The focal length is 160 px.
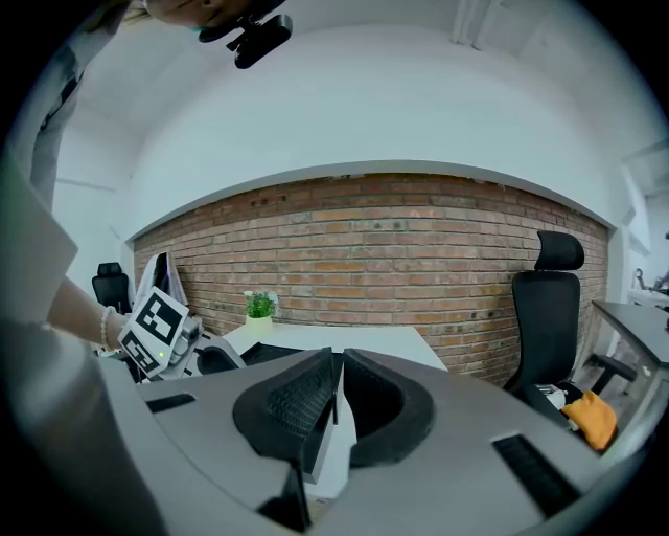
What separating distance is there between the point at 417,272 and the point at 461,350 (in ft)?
1.614

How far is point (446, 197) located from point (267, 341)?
3.423 feet

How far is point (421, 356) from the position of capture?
1.447 feet

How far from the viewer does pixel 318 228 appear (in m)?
0.754

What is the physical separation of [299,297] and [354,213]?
0.497 meters

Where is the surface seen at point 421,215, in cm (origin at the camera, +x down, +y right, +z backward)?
(-24.1, 40.4, -66.1)

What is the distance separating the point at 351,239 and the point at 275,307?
0.458 metres

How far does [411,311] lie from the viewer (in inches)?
26.84

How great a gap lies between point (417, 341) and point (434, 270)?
0.327 metres

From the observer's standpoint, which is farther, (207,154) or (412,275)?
(207,154)

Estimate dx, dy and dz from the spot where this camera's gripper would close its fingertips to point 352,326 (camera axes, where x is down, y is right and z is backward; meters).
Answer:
(0.232, 0.094, -0.630)

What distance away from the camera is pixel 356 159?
576 millimetres

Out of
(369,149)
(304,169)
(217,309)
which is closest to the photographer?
(369,149)

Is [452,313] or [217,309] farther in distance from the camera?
[217,309]

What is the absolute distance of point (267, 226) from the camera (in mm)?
811

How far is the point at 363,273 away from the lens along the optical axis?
2.357ft

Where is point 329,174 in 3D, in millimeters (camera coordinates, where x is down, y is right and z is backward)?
(-434, -23, -678)

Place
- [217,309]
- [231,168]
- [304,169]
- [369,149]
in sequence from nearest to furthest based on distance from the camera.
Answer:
[369,149] → [304,169] → [231,168] → [217,309]

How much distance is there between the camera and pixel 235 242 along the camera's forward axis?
86.3 centimetres

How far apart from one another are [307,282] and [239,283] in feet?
1.467

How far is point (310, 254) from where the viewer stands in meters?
0.763

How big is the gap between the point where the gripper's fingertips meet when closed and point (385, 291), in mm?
644

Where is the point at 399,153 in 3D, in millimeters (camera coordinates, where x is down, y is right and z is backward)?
(-468, 268, -543)

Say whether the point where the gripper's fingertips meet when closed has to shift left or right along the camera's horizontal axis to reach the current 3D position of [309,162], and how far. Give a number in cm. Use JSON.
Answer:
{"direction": "left", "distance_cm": 10.1}

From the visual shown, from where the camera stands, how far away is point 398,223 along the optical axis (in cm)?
68.2

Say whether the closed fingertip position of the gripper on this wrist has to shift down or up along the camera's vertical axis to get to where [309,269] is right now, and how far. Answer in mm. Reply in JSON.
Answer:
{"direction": "up", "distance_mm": 41}

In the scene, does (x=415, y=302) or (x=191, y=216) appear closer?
(x=415, y=302)
